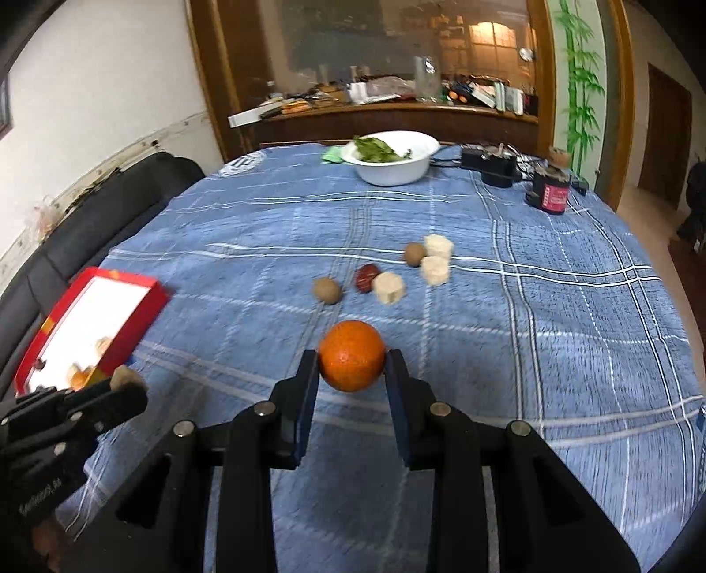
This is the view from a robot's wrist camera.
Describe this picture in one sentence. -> A black gripper holds an orange above a table with a blue striped cloth, where small brown, red and pale pieces of food, a white bowl of leafy greens and a red-rimmed tray are set out.
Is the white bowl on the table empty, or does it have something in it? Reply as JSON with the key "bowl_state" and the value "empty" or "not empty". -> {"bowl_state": "not empty"}
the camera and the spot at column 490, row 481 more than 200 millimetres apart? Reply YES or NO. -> NO.
